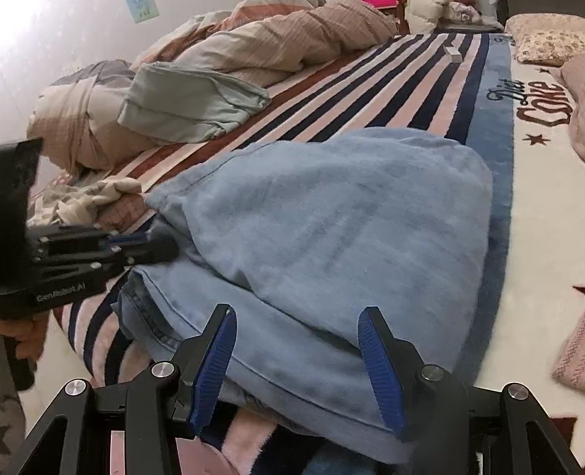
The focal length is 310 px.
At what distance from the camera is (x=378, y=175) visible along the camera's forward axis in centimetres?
17.7

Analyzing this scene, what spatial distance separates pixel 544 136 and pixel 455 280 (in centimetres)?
33.0

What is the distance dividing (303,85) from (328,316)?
736 millimetres

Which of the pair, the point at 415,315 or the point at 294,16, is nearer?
the point at 415,315

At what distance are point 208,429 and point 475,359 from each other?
0.186m

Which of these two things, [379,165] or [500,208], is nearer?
[379,165]

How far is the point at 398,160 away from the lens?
0.181 meters

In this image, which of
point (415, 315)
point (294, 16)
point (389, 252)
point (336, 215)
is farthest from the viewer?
point (294, 16)

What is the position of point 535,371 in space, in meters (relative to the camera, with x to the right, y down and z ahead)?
(0.149, 0.083, 0.129)

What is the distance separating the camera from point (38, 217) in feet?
1.338

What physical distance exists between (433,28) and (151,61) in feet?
5.224

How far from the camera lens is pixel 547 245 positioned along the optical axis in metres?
0.189

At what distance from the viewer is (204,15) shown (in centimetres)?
77.7

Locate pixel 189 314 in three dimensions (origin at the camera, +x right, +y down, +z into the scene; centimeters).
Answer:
(-6.0, 4.5, 16.8)

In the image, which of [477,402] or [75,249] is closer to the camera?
[477,402]

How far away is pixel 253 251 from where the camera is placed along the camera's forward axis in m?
0.178

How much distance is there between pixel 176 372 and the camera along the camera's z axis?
0.241ft

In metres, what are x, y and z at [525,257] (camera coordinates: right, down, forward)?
(0.185, 0.017, 0.192)

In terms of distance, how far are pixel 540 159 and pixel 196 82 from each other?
0.662 metres

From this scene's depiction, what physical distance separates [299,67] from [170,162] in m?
0.515

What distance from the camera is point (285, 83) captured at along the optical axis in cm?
78.7

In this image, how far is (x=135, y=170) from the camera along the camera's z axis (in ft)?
2.004

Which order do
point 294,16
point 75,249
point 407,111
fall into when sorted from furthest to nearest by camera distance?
point 294,16
point 407,111
point 75,249
